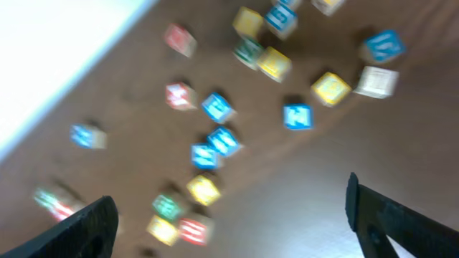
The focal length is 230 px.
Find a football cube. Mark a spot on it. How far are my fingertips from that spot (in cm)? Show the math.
Where the fingertips would meet: at (226, 213), depth ≈ 9.5 cm
Football cube: at (179, 39), depth ≈ 35.9 cm
Ahead = object depth - fingertip depth = 35.9 - 9.5 = 26.4 cm
Right of the fingertips ≈ -7.3 cm
Down from the fingertips ≈ -17.2 cm
Straight-line distance = √(ahead² + right² + down²) = √(26.4² + (-7.3)² + (-17.2)²) = 32.3 cm
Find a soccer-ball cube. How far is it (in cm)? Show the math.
Location: (297, 111)
Edges: (284, 117), (312, 117)
Size in the image = 312 - 284 = 28 px
True size ≈ 3.5 cm
Depth = focal length × true size / size in the image = 230 × 3.5 / 28 = 28.8 cm
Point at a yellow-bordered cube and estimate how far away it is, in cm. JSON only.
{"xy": [163, 230], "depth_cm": 34.3}
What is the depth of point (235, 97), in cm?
35.9
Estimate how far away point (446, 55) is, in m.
0.28
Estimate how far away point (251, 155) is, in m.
0.35
